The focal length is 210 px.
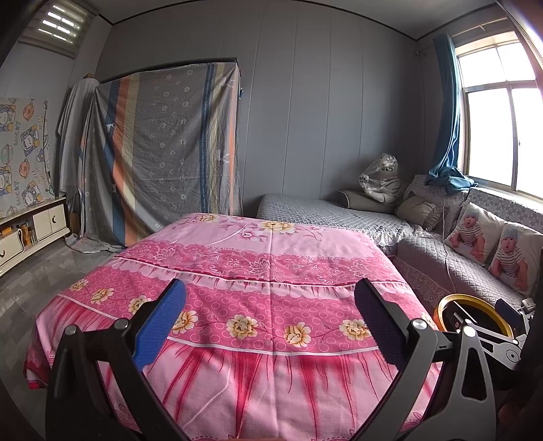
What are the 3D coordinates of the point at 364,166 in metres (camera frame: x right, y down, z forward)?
(1.029, -0.596, 2.083)

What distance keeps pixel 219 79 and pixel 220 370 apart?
68.01 inches

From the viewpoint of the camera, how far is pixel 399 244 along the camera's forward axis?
3.899 feet

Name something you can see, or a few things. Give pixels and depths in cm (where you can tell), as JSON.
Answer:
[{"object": "pink flowered bedspread", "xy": [271, 257], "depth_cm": 50.2}, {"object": "low white cabinet", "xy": [30, 227]}, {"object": "sheet-draped wardrobe", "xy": [163, 149], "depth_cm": 143.8}]

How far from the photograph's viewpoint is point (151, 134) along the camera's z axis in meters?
1.39

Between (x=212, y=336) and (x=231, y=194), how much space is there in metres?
1.44

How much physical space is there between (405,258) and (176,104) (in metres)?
1.98

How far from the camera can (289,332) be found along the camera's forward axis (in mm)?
275

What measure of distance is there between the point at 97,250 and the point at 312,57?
2929mm

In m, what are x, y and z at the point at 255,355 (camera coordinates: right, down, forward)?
(-0.021, 0.171, 0.224)

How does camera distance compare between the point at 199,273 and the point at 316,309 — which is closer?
the point at 316,309

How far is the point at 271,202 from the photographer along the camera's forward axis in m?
1.73

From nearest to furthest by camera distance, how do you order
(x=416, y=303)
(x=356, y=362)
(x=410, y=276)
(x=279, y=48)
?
(x=356, y=362) → (x=416, y=303) → (x=410, y=276) → (x=279, y=48)

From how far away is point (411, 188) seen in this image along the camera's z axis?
184.7 cm

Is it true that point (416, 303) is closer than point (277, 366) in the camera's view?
No

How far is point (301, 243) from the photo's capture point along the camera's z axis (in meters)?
0.62

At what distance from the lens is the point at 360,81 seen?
1810 millimetres

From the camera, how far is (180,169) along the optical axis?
4.899 feet
